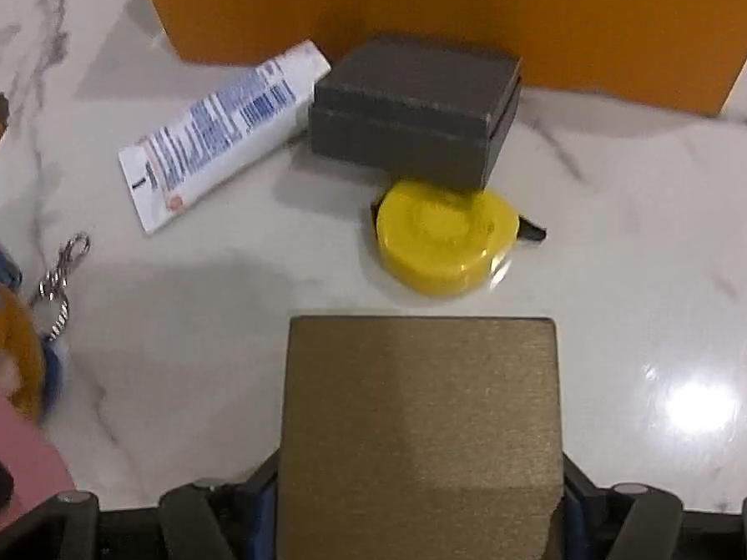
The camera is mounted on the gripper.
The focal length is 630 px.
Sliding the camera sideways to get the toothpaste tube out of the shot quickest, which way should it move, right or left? right
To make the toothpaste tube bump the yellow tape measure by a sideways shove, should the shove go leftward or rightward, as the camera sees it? rightward
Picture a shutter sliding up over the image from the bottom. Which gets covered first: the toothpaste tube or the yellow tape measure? the yellow tape measure
